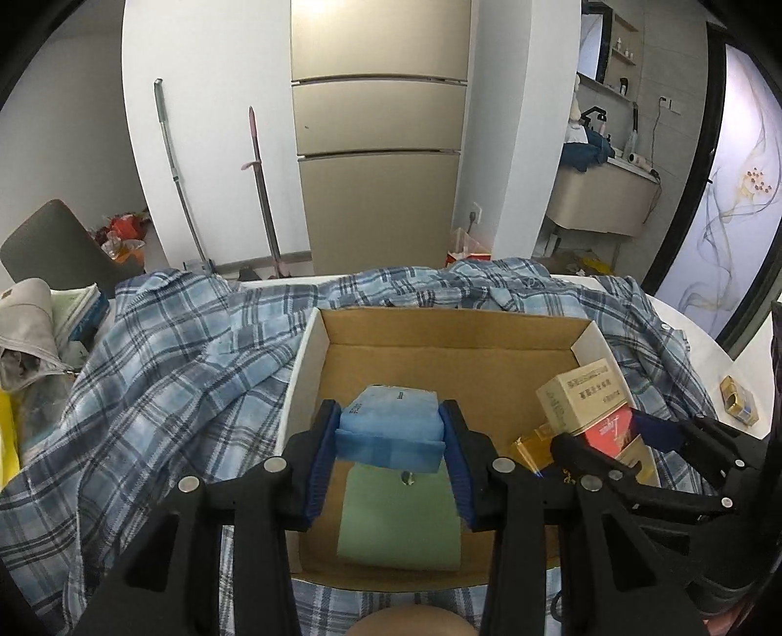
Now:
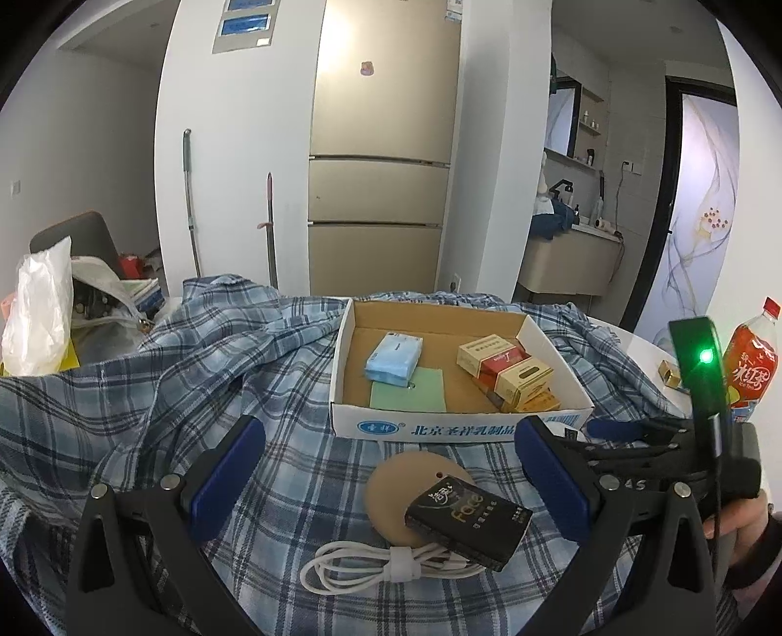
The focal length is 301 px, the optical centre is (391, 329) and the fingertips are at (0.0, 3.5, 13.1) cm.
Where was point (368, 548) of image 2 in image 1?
out of view
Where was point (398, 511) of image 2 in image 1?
out of view
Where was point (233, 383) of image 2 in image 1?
[160, 475]
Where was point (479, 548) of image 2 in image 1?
out of view
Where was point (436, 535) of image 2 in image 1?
out of view
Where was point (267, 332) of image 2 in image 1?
[205, 366]
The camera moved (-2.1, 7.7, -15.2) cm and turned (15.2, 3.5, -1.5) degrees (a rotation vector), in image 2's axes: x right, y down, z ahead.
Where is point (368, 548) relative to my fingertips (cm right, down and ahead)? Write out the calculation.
Same point in image 1: out of view, so can't triangulate
Estimated depth ~ 13.9 cm
Right of the camera ~ -1.3 cm
Down from the camera ~ 12.5 cm
Offset = (right, down, depth) - fingertips = (-1.3, 12.5, 13.9) - (0.0, 3.5, 13.1) = (-1.3, 9.0, 0.8) cm
Between the fingers? no
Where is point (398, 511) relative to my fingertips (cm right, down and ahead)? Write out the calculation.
Same point in image 1: out of view, so can't triangulate
Estimated depth ~ 16.8 cm
Right of the camera ~ 0.5 cm
Down from the camera ~ 11.6 cm
Offset = (right, down, depth) - fingertips = (0.5, 11.6, 16.8) - (0.0, 3.5, 13.1) = (0.5, 8.1, 3.7) cm
Between the fingers? no
